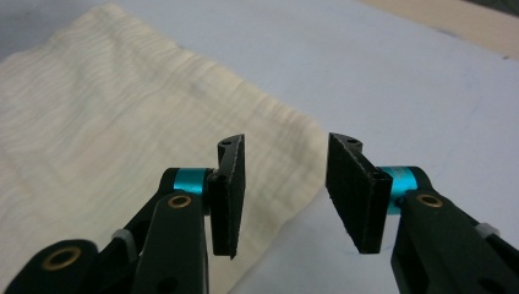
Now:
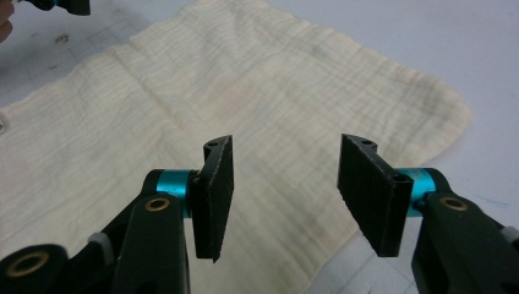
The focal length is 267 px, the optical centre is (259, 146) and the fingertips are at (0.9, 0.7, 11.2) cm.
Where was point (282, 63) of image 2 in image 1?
[158, 104]
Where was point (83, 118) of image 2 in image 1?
out of view
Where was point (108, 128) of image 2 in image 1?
out of view
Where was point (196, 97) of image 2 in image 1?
[60, 152]
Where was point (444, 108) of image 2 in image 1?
[309, 156]
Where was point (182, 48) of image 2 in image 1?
[49, 86]
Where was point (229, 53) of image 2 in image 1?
[102, 93]
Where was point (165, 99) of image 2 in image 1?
[18, 159]
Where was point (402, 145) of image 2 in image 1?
[267, 201]
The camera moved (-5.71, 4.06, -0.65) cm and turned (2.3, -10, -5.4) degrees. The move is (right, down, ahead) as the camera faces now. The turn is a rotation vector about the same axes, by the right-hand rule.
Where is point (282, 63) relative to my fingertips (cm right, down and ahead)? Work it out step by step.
Same point in image 1: (158, 104)
Lens distortion: small
Corrected for the turn = (158, 104) rotated by (-2.3, 10, 5.4) degrees = (212, 110)
Disparity in x = 212 − 282 = -70 px
Pixels from centre = 212 − 259 = -47 px
Depth = (focal length × move right − pixels from centre × move ahead) ÷ disparity = (267 × (-5.71) − (-47) × (-0.65)) ÷ (-70) = (-1524.57 − 30.55) ÷ (-70) = -1555.12 ÷ (-70) = 22.2 cm
Right of the camera = (x − centre x) × depth ÷ focal length = (282 − 259) × 22.2 ÷ 267 = 1.9 cm
Down from the camera = (y − centre y) × depth ÷ focal length = (63 − 146) × 22.2 ÷ 267 = -6.9 cm
Offset = (right, down, depth) − fingertips = (1.9, -6.9, 22.2) − (0.9, 0.7, 11.2) = (1.0, -7.6, 11.0) cm
If I closed now, would that point be between the fingertips? no
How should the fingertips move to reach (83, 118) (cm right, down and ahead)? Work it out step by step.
Same point in image 1: out of view, so can't triangulate
Depth by eye ≈ 22.7 cm
Right of the camera = (x − centre x) × depth ÷ focal length = (83 − 259) × 22.7 ÷ 267 = -15.0 cm
Down from the camera = (y − centre y) × depth ÷ focal length = (118 − 146) × 22.7 ÷ 267 = -2.4 cm
Offset = (right, down, depth) − fingertips = (-15.0, -2.4, 22.7) − (0.9, 0.7, 11.2) = (-15.9, -3.1, 11.5) cm
If I closed now, would that point be between the fingertips? no
